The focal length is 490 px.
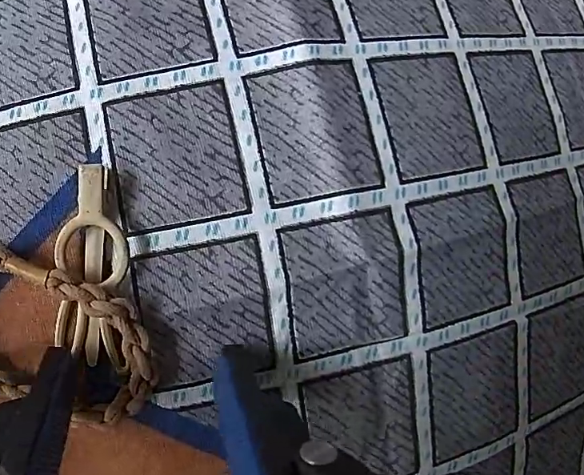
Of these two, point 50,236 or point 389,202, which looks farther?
point 389,202

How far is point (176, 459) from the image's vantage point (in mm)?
128

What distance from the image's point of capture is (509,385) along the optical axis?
0.15 meters

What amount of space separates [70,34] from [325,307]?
0.11 m

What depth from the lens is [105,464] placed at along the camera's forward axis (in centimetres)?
12.3

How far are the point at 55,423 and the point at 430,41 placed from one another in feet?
0.51

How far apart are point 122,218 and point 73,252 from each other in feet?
0.05

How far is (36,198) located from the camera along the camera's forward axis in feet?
0.40

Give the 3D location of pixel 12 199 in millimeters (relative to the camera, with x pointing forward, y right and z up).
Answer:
(120, -76, 11)

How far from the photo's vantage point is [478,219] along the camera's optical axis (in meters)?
0.15

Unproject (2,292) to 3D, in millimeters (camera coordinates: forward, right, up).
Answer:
(118, -79, -16)

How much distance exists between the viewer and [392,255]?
0.14 m

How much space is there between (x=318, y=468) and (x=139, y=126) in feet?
0.32

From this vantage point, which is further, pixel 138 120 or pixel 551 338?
pixel 551 338

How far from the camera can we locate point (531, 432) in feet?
0.51

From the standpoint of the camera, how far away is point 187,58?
133 millimetres

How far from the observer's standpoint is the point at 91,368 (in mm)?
124

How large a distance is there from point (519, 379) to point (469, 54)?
0.11m

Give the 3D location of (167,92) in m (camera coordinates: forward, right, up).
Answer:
(0.131, -0.034, 0.041)

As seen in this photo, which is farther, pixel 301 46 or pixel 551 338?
pixel 551 338

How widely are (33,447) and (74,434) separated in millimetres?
56
